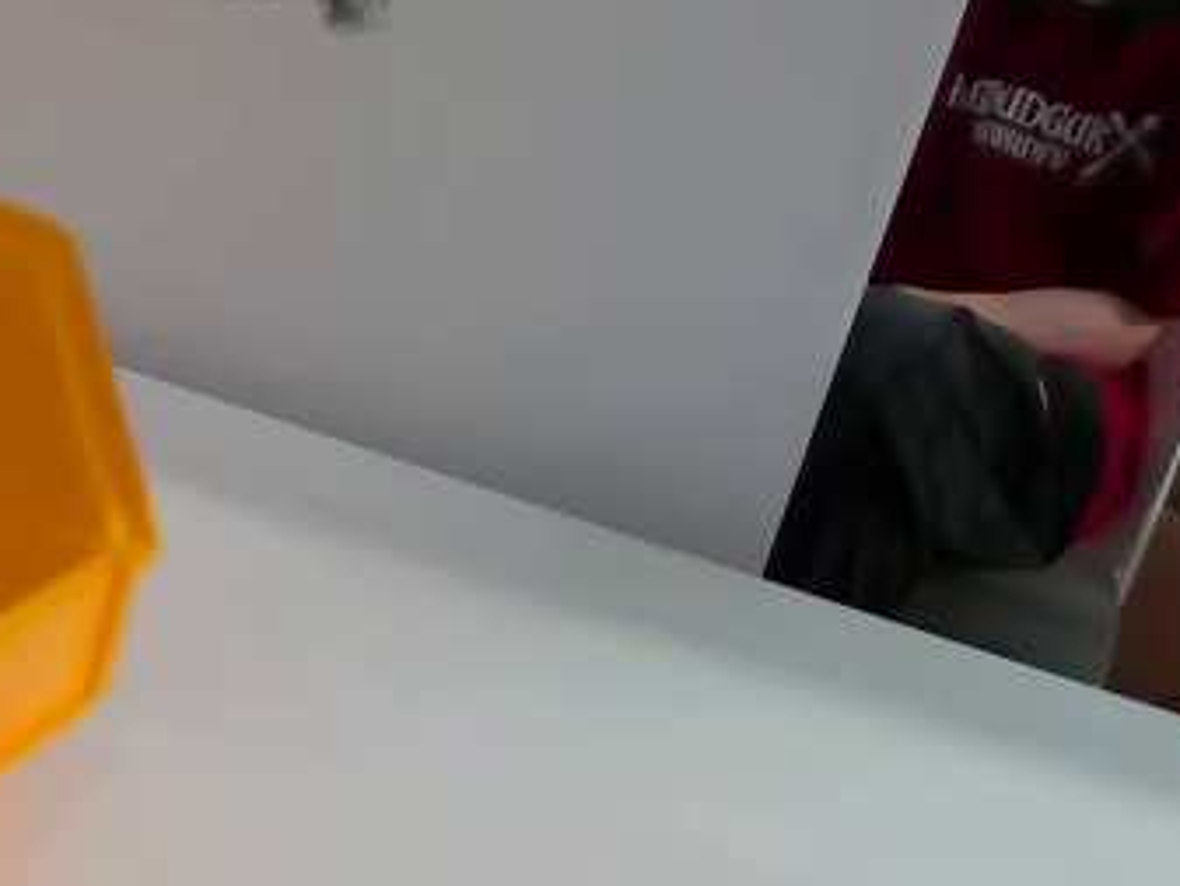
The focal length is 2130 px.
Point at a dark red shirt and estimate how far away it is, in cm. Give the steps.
Pixel: (1101, 155)
Edges: (1075, 286), (1109, 14)
Span in pixels = sqrt((1109 - 1075)^2 + (286 - 14)^2) = 274 px
Real span: about 26.4 cm
Distance = focal length * real span / span in pixels = 2130 * 26.4 / 274 = 205.2 cm
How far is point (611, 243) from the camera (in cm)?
77.9
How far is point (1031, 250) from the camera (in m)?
2.219
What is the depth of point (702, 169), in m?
0.766
